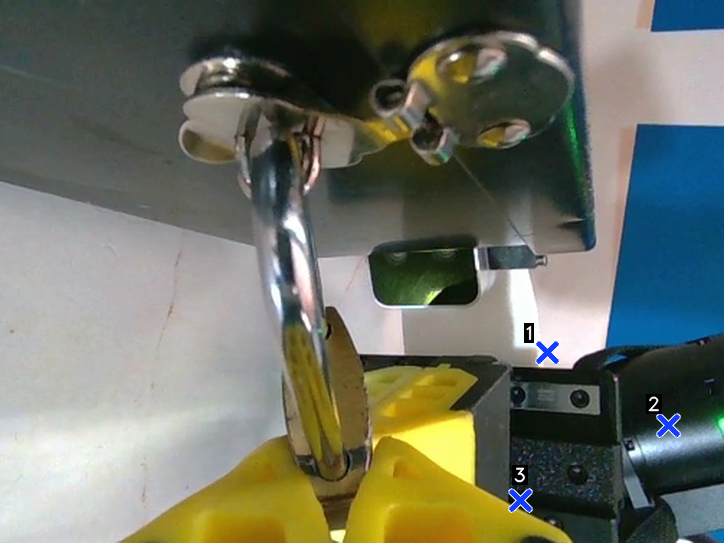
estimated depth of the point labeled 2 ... 0.23 m
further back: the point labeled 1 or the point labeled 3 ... The point labeled 1
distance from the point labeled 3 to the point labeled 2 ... 0.08 m
